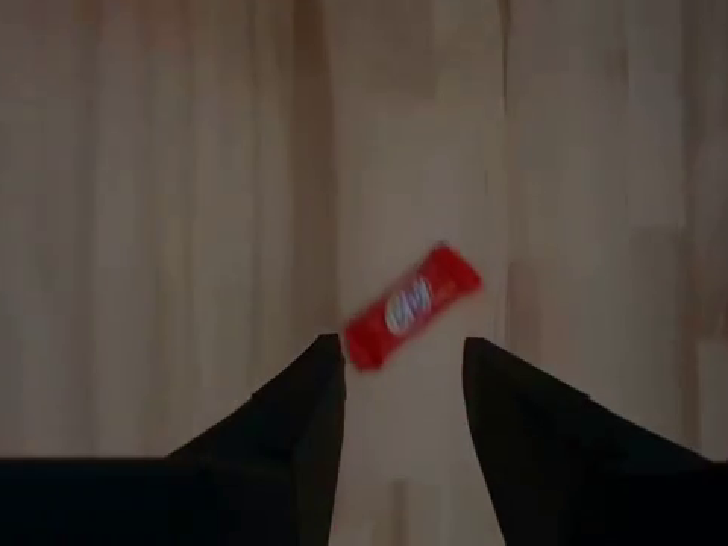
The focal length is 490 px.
what depth is the red bar at column 411, row 308 at
Answer in m.
Around 0.305 m.

Guess how far the surface at column 161, row 61 is from the lens. Answer in m.
Around 0.298 m.

Need depth of the surface at column 335, row 408 from the camera. Answer in m.
Around 0.088 m.

Estimate depth: the surface at column 249, row 270. Answer in m.
Around 0.298 m.

From where this photo was taken, how far away is the surface at column 514, row 52? Answer in m.
Around 0.329 m.

Distance from the surface at column 249, row 270 to the red bar at column 411, row 308? Answer in m.
Around 0.102 m.

